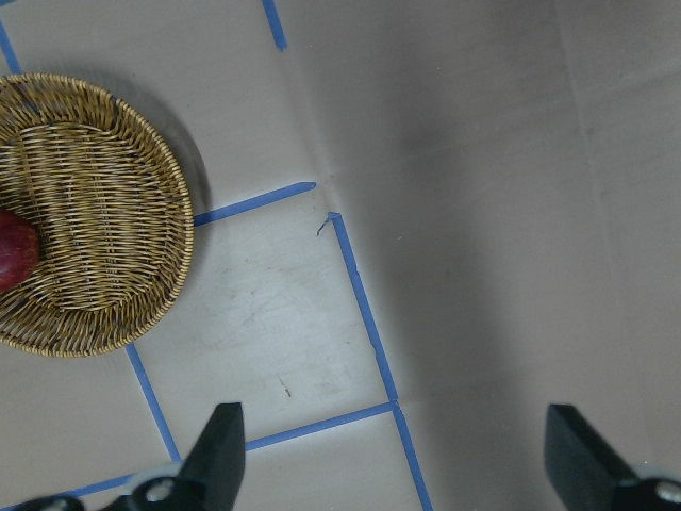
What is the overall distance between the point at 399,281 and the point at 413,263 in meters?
0.022

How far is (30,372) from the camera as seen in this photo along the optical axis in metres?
0.506

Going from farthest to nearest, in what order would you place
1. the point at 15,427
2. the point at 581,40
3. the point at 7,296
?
1. the point at 15,427
2. the point at 7,296
3. the point at 581,40

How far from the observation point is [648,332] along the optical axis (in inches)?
19.30

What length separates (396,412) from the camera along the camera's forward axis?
1.669 feet

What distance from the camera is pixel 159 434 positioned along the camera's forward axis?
20.43 inches

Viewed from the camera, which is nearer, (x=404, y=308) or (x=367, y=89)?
(x=367, y=89)

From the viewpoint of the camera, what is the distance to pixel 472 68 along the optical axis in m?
0.440

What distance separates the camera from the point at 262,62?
0.441 meters

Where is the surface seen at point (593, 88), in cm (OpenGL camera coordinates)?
(21.7, 14.9, -44.3)

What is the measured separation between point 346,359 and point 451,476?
0.561ft

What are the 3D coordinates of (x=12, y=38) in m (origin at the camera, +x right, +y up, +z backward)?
(-0.301, 0.193, -0.440)

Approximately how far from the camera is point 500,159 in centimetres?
45.6

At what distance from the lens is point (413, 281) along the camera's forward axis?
48.1 centimetres

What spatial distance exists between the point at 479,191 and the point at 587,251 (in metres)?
0.121

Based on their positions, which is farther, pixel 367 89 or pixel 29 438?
pixel 29 438

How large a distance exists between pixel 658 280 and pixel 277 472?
0.430 meters

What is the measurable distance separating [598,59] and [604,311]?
23.5 centimetres

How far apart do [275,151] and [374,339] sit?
20.4 centimetres

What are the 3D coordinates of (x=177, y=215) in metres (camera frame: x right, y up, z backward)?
(-0.156, 0.036, -0.449)

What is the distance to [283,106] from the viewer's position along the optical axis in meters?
0.449

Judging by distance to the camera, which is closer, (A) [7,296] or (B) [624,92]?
(B) [624,92]

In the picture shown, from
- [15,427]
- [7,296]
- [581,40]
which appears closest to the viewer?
[581,40]
